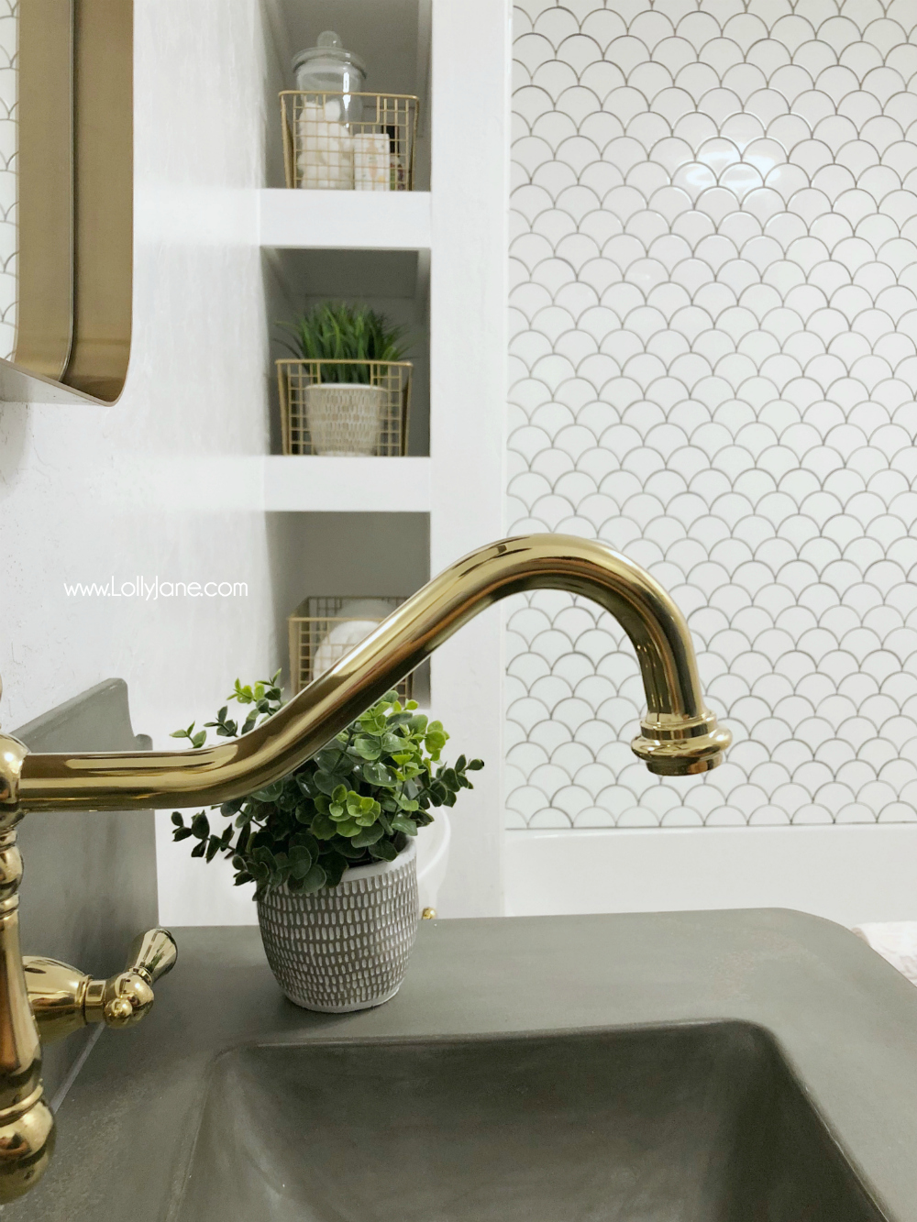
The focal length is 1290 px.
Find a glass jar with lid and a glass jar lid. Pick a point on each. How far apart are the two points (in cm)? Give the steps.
Glass jar with lid: pixel (332, 77), depth ≈ 195.1 cm
Glass jar lid: pixel (329, 52), depth ≈ 194.9 cm
Offset in the image plane ≈ 3.6 cm
Depth offset = 195.1 − 194.9 = 0.2 cm
Distance = √(offset in the image plane² + depth offset²) = √(3.6² + 0.2²) = 3.6 cm
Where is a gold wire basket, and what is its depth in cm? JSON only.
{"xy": [348, 140], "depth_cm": 196.6}
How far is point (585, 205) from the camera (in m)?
2.560
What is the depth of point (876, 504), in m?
2.648
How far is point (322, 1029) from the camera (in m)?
1.142
